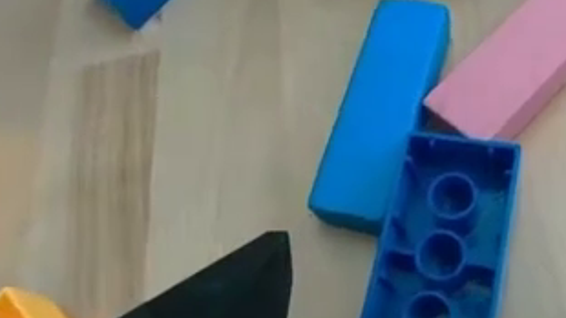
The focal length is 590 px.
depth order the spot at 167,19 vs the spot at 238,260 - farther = the spot at 167,19
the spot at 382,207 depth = 16.1 centimeters
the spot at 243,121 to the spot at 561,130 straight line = 10.4 centimeters
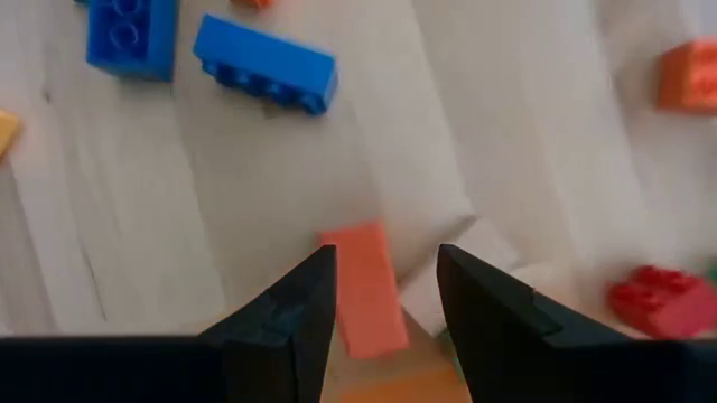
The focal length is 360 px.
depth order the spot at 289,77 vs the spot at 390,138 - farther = the spot at 390,138
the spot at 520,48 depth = 19.6 centimeters
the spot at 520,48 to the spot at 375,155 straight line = 9.7 centimeters
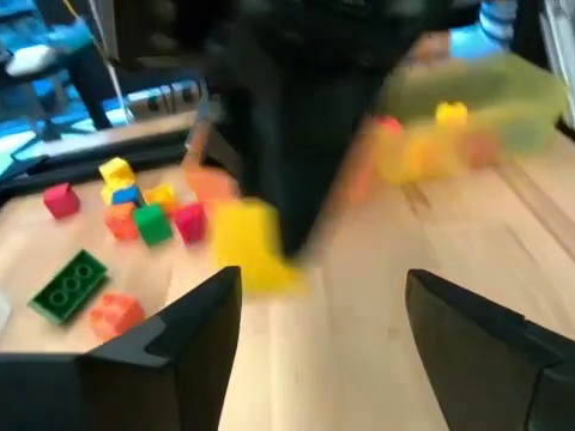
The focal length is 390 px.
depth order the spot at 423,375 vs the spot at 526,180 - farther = the spot at 526,180
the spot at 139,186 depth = 51.0 centimeters
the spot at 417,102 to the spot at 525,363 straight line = 47.4 centimeters
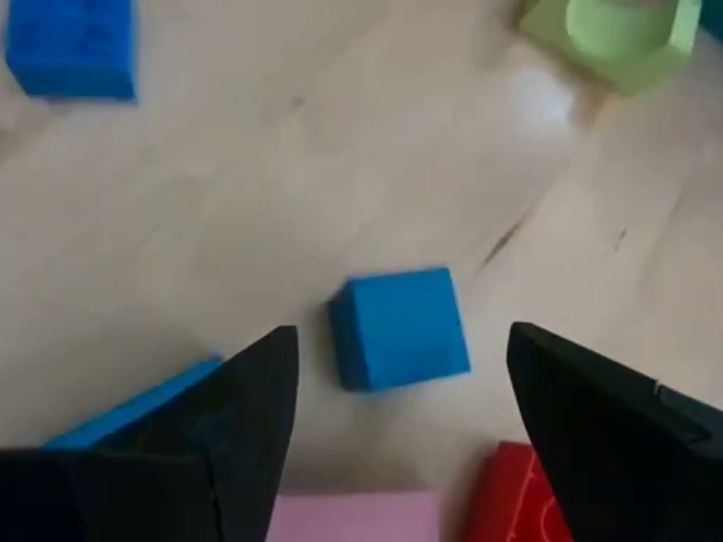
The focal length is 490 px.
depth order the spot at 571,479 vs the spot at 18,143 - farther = the spot at 18,143
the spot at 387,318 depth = 12.9 centimeters
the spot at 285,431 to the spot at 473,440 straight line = 8.3 centimeters
